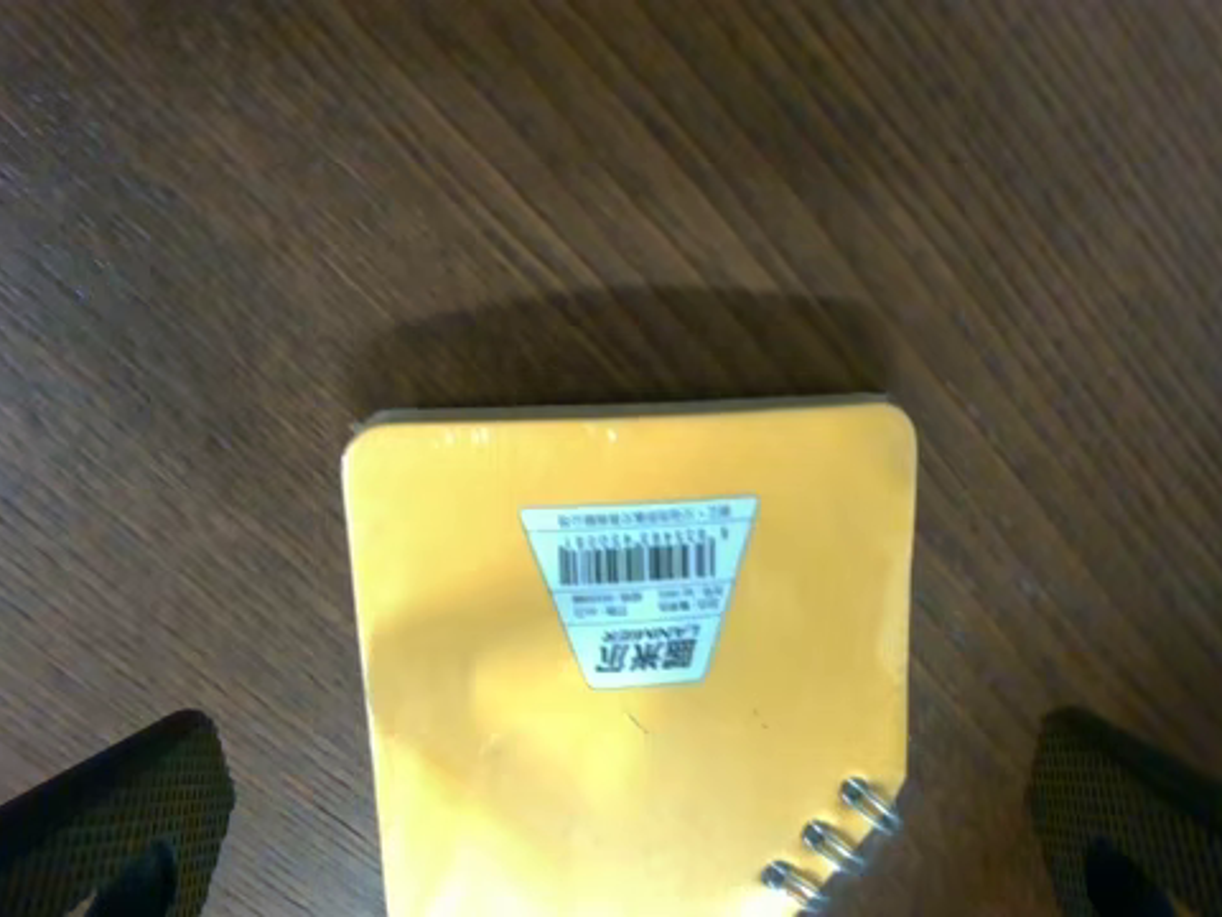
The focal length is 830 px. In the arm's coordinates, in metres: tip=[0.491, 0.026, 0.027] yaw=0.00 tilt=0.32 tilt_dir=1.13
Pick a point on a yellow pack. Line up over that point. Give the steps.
Yellow pack: pixel (630, 569)
Going straight down, the gripper lands at: (611, 671)
Offset right in the image: about 0.002 m
Offset up in the image: about 0.015 m
Image right, in the arm's axes = (cos(yaw), sin(yaw)) = (cos(0.00), sin(0.00)) = (1.000, 0.000)
Image up, in the arm's axes = (-sin(yaw), cos(yaw)) = (0.000, 1.000)
Move = offset right * image right + offset up * image up = 0.002 * (1.000, 0.000) + 0.015 * (0.000, 1.000) = (0.002, 0.015) m
Goal = tip + move = (0.491, 0.026) + (0.002, 0.015) = (0.493, 0.041) m
Length of the move = sqrt(0.002^2 + 0.015^2) = 0.015 m
Lined up before the move (within 0.02 m)? 0.015 < 0.02, so yes
